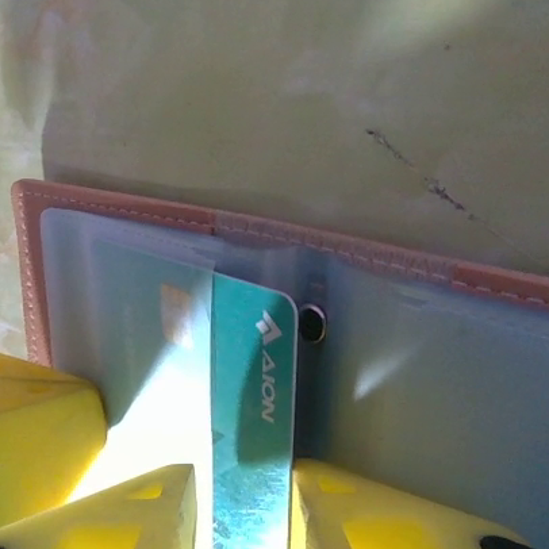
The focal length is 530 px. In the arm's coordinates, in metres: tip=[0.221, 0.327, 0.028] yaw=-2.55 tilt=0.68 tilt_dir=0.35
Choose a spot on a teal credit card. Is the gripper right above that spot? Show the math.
Teal credit card: at (261, 363)
Where the gripper would land: (256, 473)
Error right in the picture ≈ 0.001 m
Error up in the picture ≈ 0.023 m
Picture right, in the arm's axes = (cos(yaw), sin(yaw)) = (cos(-2.55), sin(-2.55)) = (-0.830, -0.558)
Picture up, in the arm's axes = (-sin(yaw), cos(yaw)) = (0.558, -0.830)
Move = error right × picture right + error up × picture up = 0.001 × (-0.830, -0.558) + 0.023 × (0.558, -0.830) = (0.012, -0.020) m
Goal = tip + move = (0.221, 0.327) + (0.012, -0.020) = (0.233, 0.307) m
Length of the move = √(0.012² + (-0.020)²) = 0.023 m
Lined up (within 0.02 m)? 0.023 ≥ 0.02, so no
